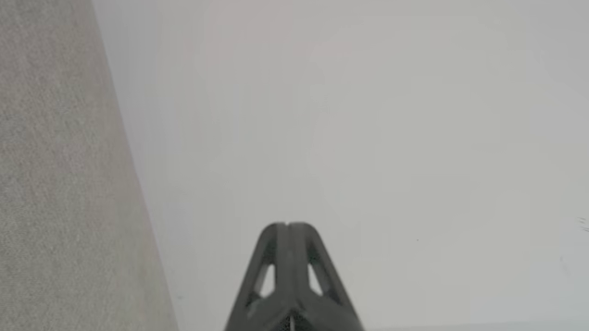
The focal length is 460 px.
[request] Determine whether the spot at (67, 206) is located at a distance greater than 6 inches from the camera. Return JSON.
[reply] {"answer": true}
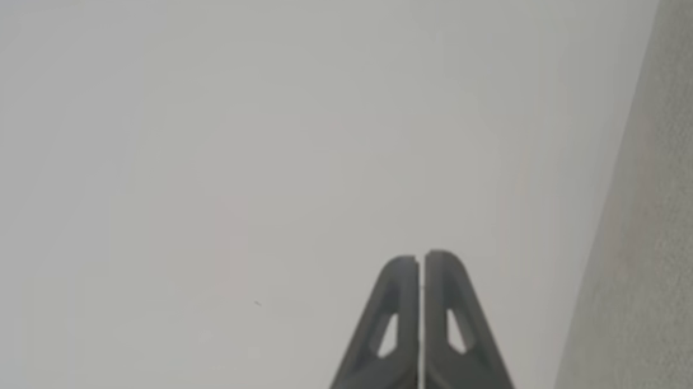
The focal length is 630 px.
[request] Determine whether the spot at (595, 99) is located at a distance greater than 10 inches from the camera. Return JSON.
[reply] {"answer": true}
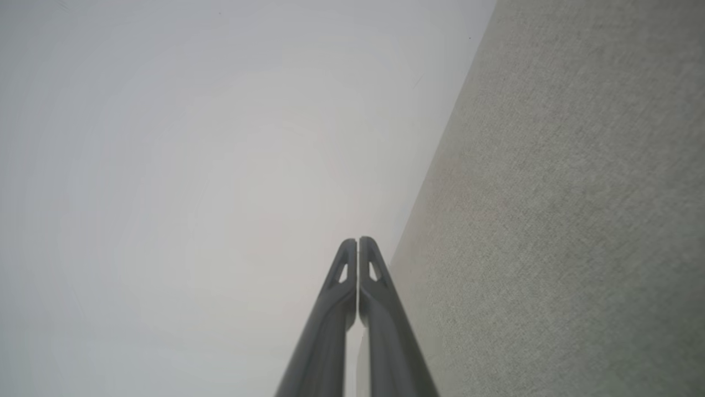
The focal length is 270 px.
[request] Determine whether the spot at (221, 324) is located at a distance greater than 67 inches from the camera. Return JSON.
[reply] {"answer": false}
